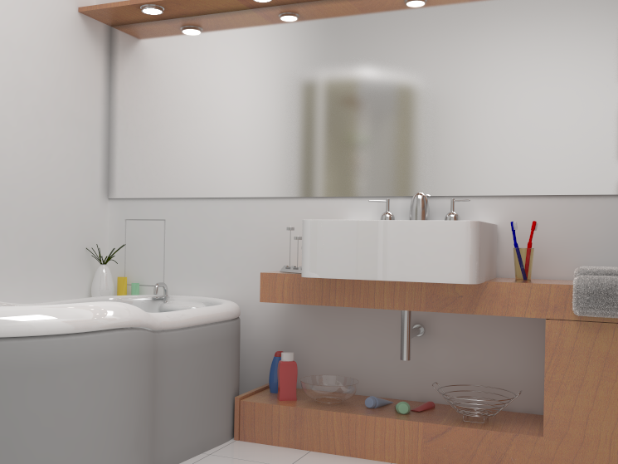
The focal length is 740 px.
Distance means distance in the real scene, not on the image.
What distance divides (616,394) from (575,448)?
0.24 m

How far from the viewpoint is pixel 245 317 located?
11.3ft

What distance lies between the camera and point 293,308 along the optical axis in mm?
3370

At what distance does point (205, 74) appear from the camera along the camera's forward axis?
3.55 meters

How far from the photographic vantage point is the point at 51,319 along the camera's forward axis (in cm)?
193

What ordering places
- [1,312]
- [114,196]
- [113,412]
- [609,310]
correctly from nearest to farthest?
[1,312] < [113,412] < [609,310] < [114,196]

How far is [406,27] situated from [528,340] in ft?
4.61

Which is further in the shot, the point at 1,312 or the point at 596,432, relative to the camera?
the point at 596,432

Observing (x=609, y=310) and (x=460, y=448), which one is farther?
(x=460, y=448)

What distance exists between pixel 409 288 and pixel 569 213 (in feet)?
2.35

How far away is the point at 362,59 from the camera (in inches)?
129

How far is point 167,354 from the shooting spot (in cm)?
265

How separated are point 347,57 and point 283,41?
329mm

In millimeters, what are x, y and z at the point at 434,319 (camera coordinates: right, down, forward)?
(527, 372, 3139)

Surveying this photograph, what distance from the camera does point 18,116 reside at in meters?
3.14

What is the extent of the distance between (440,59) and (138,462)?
6.60ft

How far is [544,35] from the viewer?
2995 millimetres

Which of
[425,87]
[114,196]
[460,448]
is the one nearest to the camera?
[460,448]

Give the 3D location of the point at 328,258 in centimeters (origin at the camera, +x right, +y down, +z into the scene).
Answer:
(7, 10, 273)

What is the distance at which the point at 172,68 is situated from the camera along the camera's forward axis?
361 cm

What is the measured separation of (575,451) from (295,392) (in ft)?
3.61

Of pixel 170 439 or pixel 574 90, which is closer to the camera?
pixel 170 439

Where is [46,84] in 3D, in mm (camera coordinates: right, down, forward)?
(-1199, -674, 3299)
